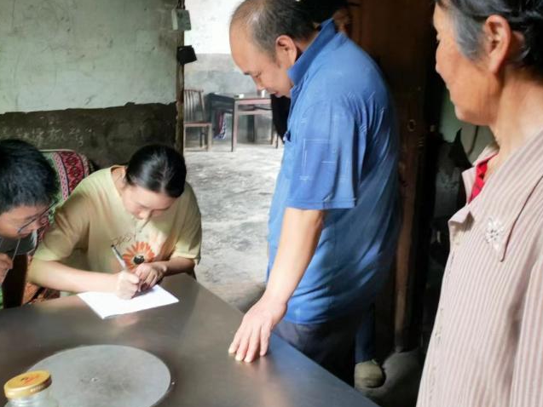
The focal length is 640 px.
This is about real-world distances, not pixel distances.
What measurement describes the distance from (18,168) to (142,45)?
5.34ft

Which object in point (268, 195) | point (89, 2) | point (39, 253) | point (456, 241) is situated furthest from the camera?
point (268, 195)

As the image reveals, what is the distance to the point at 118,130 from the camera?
9.97ft

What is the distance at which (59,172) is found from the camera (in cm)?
272

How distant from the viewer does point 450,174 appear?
117 inches

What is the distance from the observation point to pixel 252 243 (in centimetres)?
478

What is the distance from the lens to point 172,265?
2.03 m

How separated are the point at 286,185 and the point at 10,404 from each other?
3.01 ft

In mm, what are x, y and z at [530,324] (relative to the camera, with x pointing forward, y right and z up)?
(694, 274, -129)

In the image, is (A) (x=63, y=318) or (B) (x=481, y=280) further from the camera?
(A) (x=63, y=318)

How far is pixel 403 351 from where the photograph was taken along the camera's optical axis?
3.19 metres

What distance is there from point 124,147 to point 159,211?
1.10 meters

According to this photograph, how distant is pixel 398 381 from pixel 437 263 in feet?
1.89

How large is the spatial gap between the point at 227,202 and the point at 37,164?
4198mm

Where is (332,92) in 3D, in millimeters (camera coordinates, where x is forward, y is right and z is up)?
(1534, 145, 265)

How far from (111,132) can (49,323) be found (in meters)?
1.69

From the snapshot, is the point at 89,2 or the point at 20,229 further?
the point at 89,2

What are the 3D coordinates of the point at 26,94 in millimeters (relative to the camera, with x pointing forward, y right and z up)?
(2789, -1087, 483)

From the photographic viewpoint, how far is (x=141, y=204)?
6.35 ft

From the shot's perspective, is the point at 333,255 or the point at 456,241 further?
the point at 333,255

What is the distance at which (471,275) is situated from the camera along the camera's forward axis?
2.75 feet

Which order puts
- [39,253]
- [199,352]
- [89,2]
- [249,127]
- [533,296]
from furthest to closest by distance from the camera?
[249,127]
[89,2]
[39,253]
[199,352]
[533,296]

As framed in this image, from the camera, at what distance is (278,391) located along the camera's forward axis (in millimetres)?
1225
